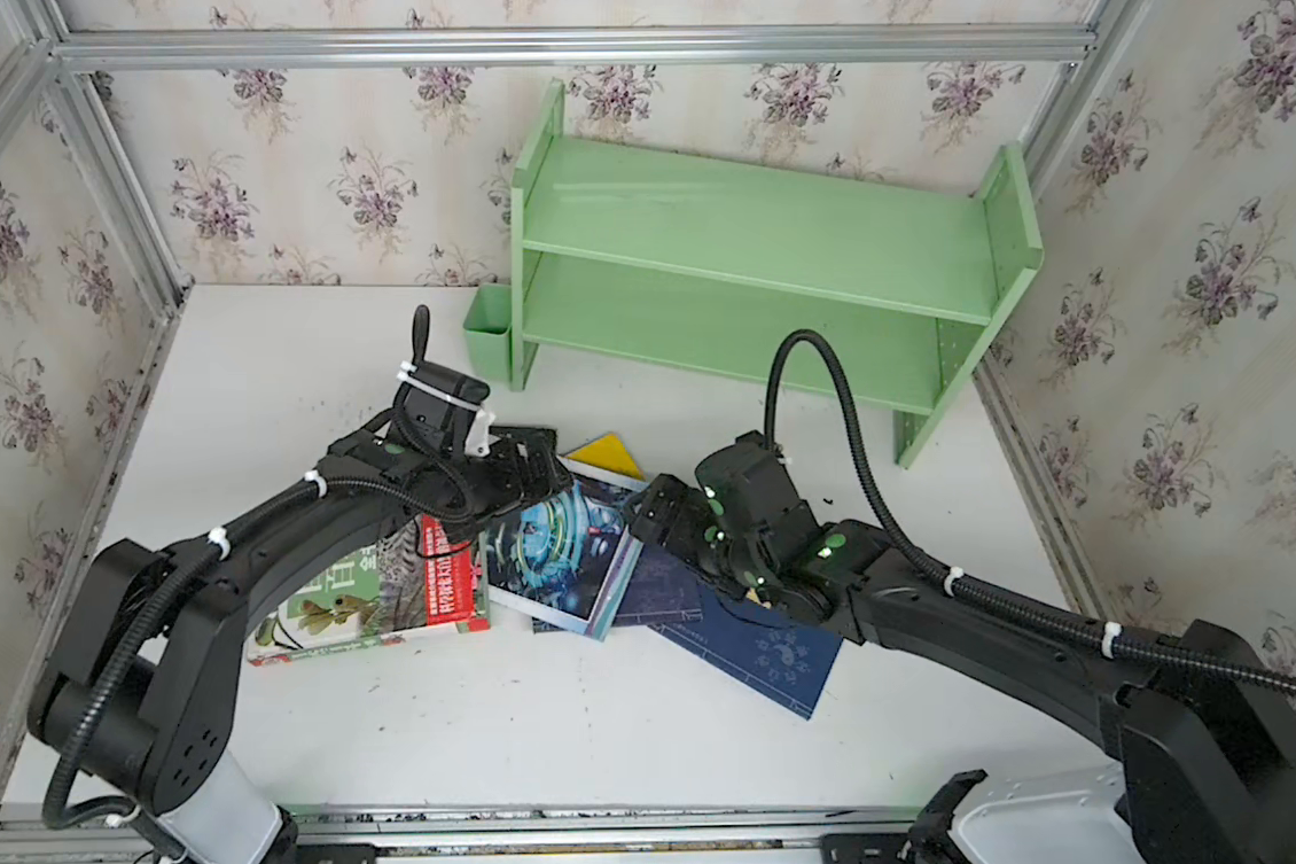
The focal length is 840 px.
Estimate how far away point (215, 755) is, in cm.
48.3
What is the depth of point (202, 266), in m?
1.24
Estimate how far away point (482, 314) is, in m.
1.13
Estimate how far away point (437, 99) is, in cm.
109.0
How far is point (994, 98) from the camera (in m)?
1.07
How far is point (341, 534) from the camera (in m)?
0.58
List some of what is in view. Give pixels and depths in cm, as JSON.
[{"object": "aluminium frame horizontal bar", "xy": [404, 47], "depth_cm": 101.1}]
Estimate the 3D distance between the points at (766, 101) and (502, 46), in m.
0.35
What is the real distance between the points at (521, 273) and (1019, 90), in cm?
68.1
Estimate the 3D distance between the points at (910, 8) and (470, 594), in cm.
84.3
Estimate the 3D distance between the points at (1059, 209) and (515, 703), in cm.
91.4
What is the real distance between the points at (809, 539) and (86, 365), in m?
0.91
